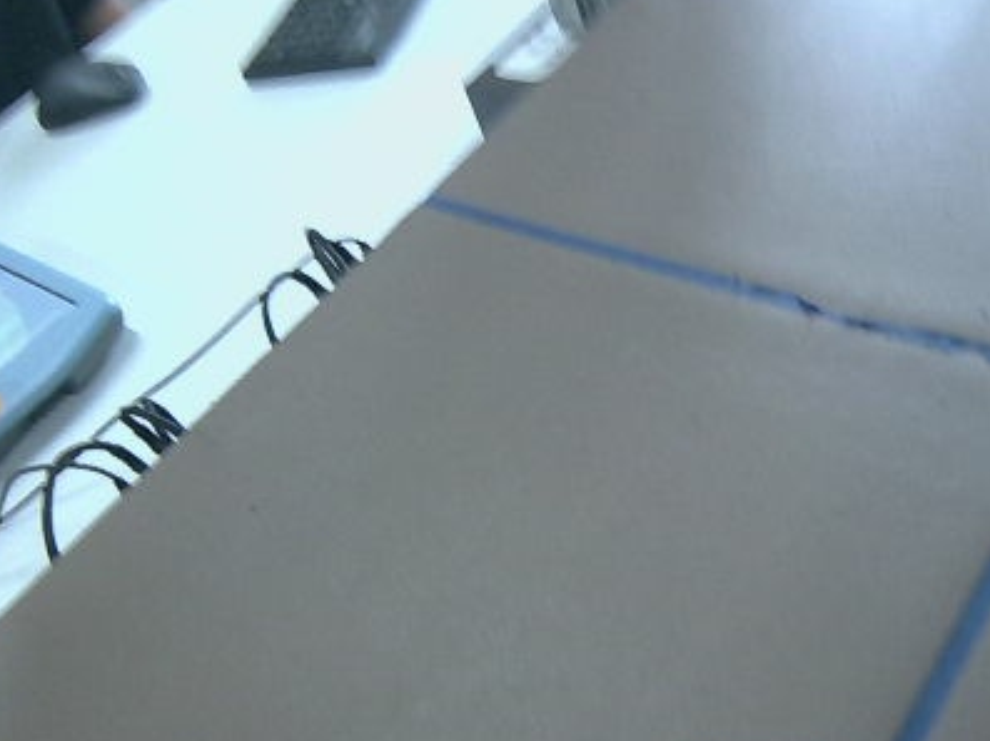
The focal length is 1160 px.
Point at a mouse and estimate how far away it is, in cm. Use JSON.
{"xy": [83, 88], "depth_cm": 109.3}
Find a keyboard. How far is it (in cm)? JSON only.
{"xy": [347, 13], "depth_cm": 108.1}
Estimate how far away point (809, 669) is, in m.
0.428
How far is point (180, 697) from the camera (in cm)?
48.6
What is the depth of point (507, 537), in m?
0.505
